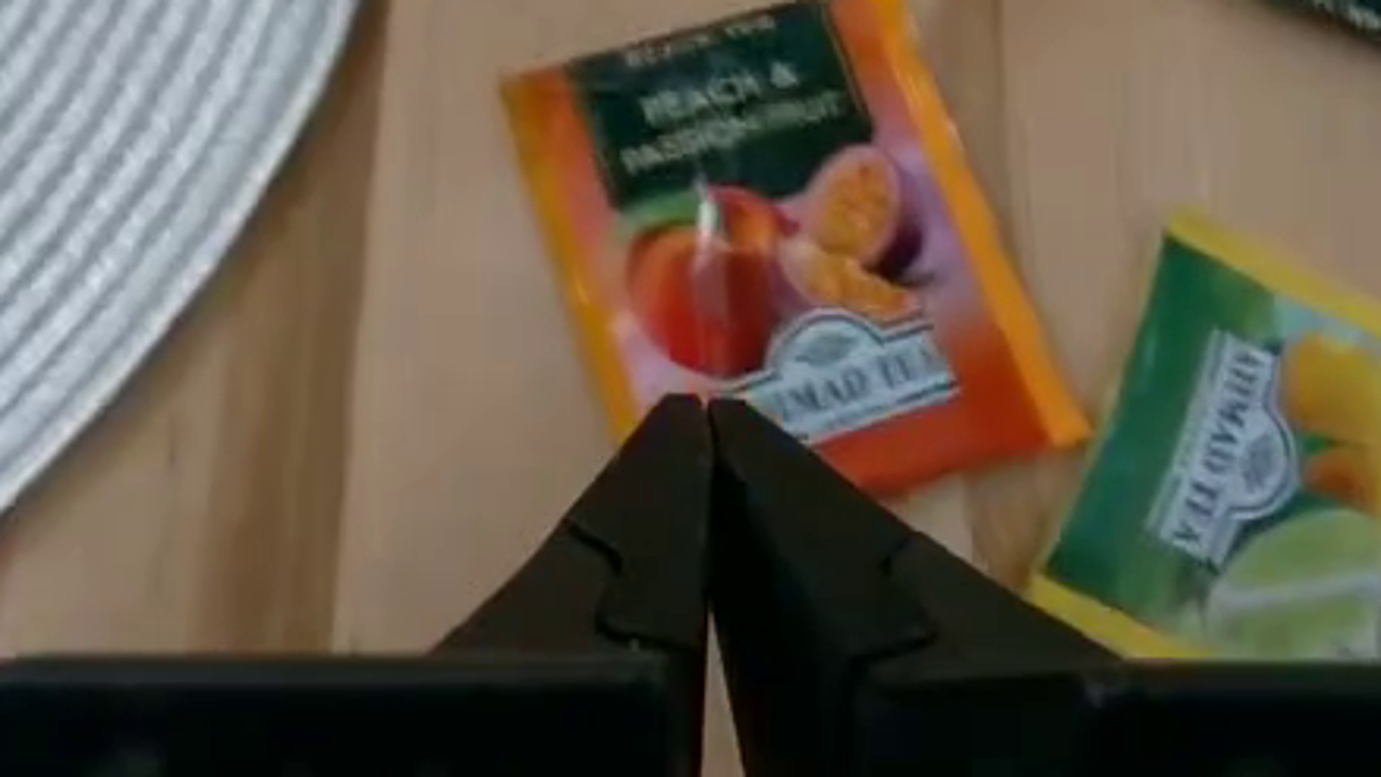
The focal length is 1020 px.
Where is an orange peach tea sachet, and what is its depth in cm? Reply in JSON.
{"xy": [791, 281], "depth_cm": 14.8}
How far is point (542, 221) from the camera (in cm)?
15.0
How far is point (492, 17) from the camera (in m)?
0.159
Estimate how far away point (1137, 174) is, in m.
0.160
